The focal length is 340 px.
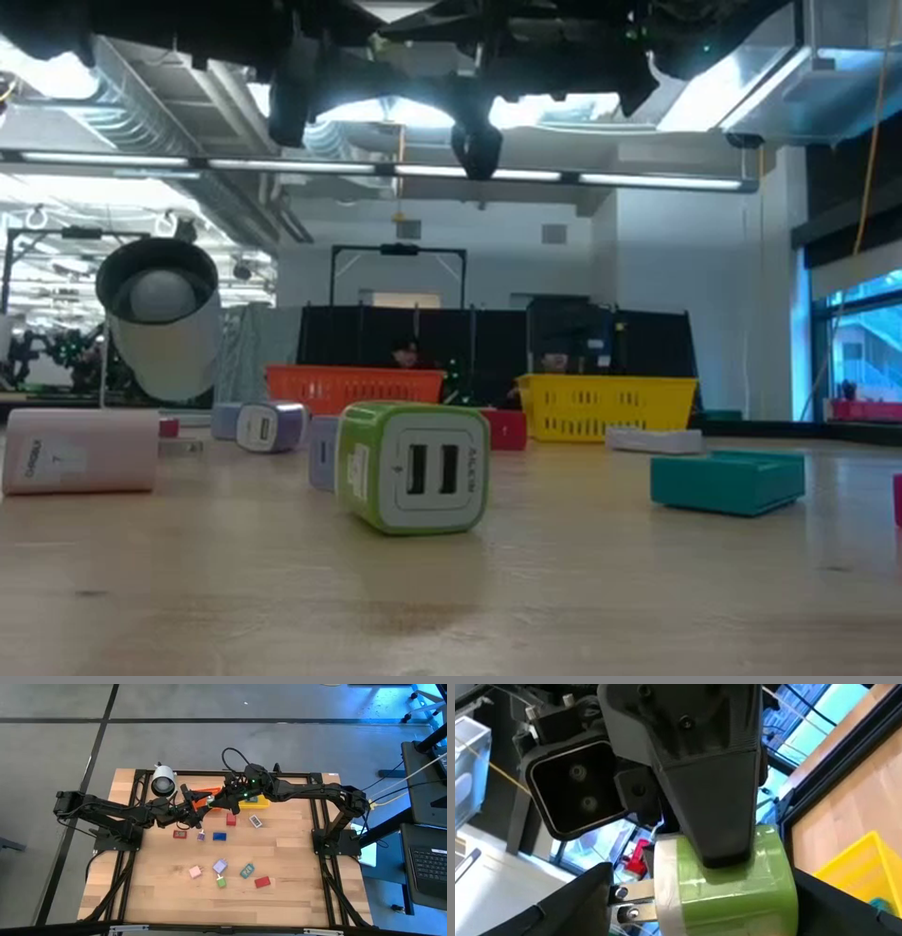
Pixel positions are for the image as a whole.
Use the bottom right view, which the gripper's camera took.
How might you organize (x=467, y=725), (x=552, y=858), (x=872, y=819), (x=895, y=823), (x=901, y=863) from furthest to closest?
(x=552, y=858) → (x=467, y=725) → (x=872, y=819) → (x=895, y=823) → (x=901, y=863)

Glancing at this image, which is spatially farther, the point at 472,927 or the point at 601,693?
the point at 472,927

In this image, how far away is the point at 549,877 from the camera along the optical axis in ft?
14.284

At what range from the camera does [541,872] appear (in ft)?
14.226

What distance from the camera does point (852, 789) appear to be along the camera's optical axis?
22.82 inches

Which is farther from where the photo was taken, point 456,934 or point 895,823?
point 456,934

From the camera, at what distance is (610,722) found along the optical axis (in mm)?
129

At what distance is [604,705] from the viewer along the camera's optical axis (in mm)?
125

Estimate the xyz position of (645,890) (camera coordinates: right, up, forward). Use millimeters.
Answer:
(-10, -23, 97)

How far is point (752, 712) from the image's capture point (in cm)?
11.8

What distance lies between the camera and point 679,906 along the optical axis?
0.280 ft

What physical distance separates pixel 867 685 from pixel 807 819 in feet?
1.516

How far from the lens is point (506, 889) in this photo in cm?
403.9

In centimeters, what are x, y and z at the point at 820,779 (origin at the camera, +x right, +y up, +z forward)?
(26.9, 5.7, 66.8)

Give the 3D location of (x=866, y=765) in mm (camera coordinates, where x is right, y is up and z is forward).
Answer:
(305, 71, 571)

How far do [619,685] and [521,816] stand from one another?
164.81 inches

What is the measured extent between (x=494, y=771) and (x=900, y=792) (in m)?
3.918

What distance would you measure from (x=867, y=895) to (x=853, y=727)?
35.1cm

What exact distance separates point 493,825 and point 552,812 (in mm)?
4417

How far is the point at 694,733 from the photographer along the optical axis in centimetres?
12.0

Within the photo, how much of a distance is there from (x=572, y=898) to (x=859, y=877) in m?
0.439

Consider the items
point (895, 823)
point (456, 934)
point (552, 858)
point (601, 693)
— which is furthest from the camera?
point (552, 858)

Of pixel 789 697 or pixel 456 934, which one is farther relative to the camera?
pixel 456 934
